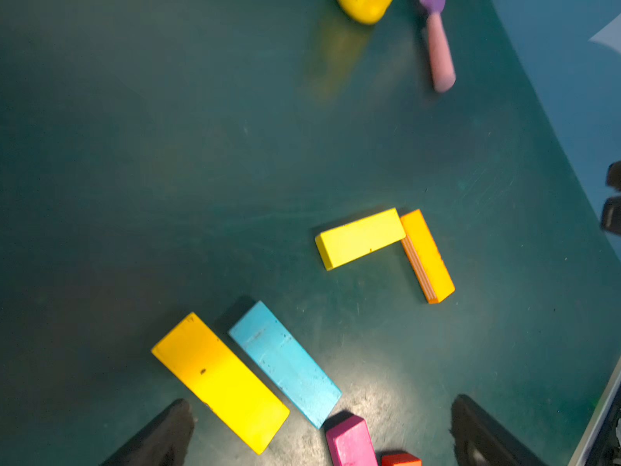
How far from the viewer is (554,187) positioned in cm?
39.9

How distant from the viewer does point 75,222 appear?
0.540 feet

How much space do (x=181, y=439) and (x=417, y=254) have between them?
21.6 cm

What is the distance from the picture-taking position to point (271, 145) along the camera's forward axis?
22.7 centimetres

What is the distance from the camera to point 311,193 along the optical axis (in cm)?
23.0

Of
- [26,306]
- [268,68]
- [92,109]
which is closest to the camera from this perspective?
[26,306]

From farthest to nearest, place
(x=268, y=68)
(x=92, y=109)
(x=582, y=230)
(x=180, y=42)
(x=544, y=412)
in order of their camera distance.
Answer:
(x=582, y=230) > (x=544, y=412) > (x=268, y=68) > (x=180, y=42) > (x=92, y=109)

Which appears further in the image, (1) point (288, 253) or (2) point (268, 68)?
(2) point (268, 68)

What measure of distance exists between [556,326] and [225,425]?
404mm

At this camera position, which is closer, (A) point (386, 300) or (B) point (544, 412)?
(A) point (386, 300)

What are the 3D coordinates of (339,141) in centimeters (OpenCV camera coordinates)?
(2.9, -8.2, 25.5)

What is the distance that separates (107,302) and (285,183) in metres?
0.141

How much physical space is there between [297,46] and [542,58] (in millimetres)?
470

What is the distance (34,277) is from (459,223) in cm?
35.7

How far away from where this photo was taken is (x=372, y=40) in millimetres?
309

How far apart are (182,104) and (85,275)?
5.09 inches

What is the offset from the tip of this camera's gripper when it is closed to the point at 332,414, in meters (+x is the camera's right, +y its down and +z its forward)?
(0.012, 0.073, 0.097)

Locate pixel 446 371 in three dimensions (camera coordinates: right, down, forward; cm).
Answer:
(13.0, 12.3, 23.5)

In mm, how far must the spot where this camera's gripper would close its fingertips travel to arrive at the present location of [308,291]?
115

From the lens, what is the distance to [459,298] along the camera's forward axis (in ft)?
0.867

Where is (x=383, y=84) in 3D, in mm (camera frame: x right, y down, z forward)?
(84, -157, 299)

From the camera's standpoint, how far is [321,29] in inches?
11.11

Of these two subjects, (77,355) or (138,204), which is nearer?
(77,355)

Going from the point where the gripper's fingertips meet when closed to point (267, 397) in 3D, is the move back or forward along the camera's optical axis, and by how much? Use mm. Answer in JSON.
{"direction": "forward", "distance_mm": 74}

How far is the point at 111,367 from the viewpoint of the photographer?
0.153 metres

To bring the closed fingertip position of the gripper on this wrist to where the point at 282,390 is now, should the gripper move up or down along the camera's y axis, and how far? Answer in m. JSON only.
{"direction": "down", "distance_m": 0.043}

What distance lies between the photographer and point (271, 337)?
17.7 cm
